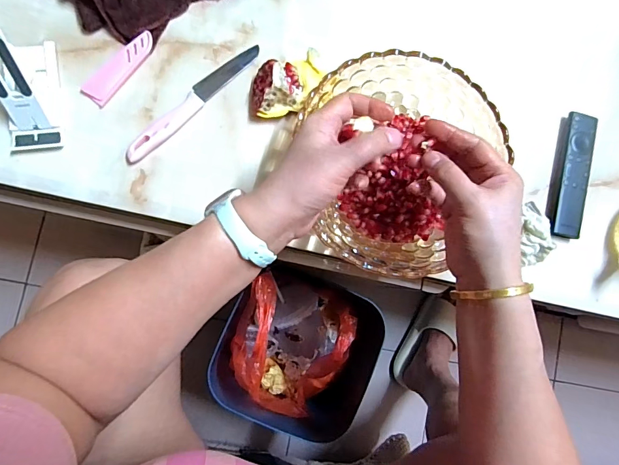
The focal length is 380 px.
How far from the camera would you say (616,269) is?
1.497ft

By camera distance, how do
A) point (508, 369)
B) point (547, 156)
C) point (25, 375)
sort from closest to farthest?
point (25, 375) < point (508, 369) < point (547, 156)

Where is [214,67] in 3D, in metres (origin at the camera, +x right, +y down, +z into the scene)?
(-0.110, -0.191, 0.462)

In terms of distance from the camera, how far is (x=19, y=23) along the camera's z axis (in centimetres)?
45.3

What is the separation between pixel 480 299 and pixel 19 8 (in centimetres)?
57.1

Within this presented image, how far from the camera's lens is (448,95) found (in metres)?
0.424

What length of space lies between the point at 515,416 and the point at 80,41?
576mm

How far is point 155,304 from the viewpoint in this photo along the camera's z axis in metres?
0.288

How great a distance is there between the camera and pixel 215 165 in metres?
0.447

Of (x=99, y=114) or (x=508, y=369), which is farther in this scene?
(x=99, y=114)

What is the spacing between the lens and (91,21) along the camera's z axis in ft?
1.481

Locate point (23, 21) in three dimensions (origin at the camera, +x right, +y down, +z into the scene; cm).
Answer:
(-31.5, -23.2, 45.5)

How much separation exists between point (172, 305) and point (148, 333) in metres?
0.028

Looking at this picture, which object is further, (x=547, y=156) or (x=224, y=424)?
(x=224, y=424)

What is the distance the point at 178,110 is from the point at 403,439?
69.3 centimetres

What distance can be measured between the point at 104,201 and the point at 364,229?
28.8 cm

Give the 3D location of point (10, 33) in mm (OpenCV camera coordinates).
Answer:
(-326, -217, 450)

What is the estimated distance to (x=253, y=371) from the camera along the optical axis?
499 mm

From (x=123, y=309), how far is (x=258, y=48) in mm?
339

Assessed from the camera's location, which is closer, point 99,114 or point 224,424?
point 99,114

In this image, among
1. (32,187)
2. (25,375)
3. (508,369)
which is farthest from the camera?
(32,187)

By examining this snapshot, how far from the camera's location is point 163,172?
44.1 centimetres

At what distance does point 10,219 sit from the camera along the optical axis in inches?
32.76
